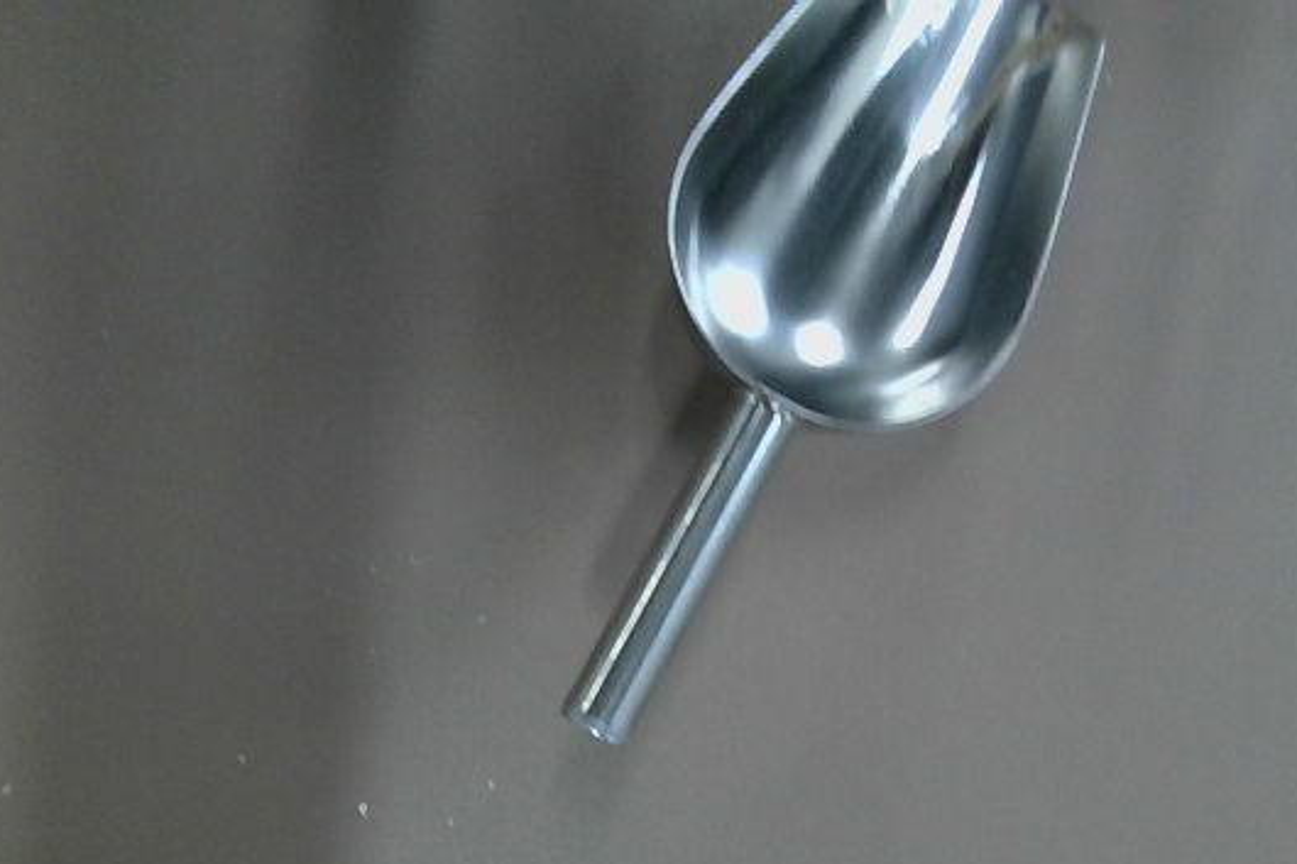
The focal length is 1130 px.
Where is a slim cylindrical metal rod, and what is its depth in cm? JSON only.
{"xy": [605, 703], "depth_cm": 33.6}
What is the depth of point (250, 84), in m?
0.316
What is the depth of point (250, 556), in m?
0.327
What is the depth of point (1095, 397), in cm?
35.5
